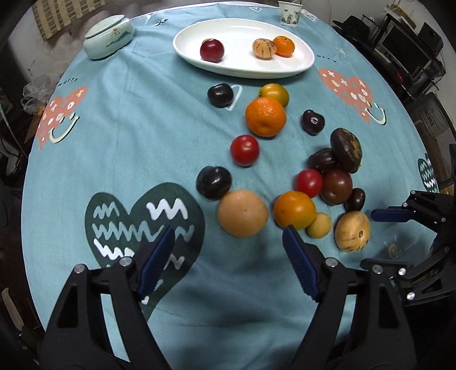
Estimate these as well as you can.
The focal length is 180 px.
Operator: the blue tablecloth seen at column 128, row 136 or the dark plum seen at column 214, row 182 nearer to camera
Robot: The dark plum is closer to the camera.
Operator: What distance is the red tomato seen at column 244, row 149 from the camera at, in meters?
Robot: 0.163m, roughly.
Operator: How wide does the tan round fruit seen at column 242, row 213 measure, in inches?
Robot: About 1.7in, judging by the image.
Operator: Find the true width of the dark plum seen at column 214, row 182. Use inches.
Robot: Roughly 1.3in.
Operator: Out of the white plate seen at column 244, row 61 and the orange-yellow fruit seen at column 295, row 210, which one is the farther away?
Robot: The white plate is further.
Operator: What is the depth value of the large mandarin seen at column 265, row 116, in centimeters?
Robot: 16.8cm from the camera.
